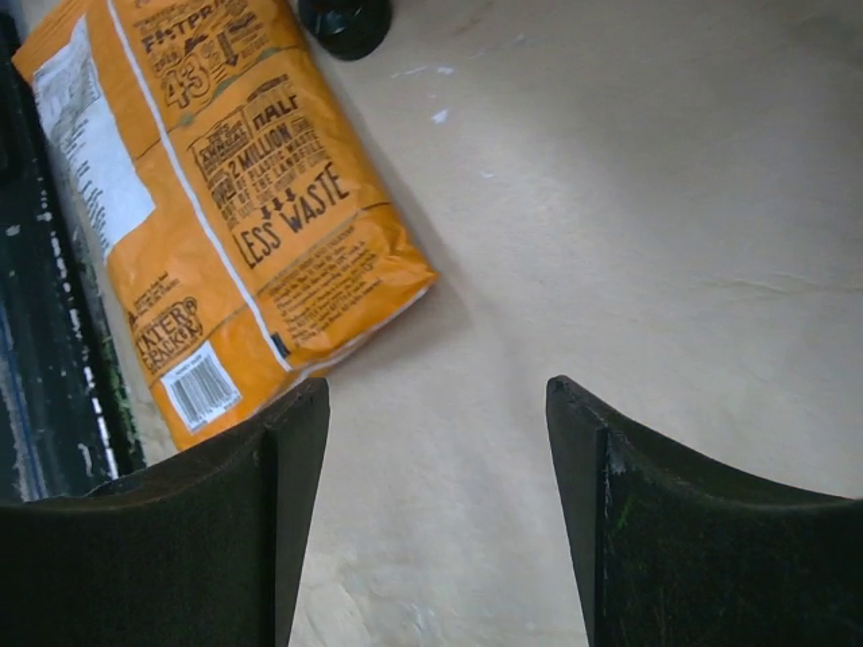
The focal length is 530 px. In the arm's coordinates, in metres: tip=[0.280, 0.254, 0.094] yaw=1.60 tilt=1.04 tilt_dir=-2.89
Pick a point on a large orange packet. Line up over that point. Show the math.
Large orange packet: pixel (259, 255)
Where the gripper would land: (505, 386)
Offset right in the image: about -0.105 m
Offset up in the image: about 0.060 m
Image right, in the arm's axes = (cos(yaw), sin(yaw)) = (cos(1.60), sin(1.60)) = (-0.029, 1.000)
Image up, in the arm's axes = (-sin(yaw), cos(yaw)) = (-1.000, -0.029)
Move = offset right * image right + offset up * image up = -0.105 * (-0.029, 1.000) + 0.060 * (-1.000, -0.029) = (-0.057, -0.107) m
Goal = tip + move = (0.280, 0.254) + (-0.057, -0.107) = (0.223, 0.147) m
Length of the move = sqrt((-0.057)^2 + (-0.107)^2) = 0.121 m
Already lined up (within 0.02 m)? 0.121 >= 0.02, so no
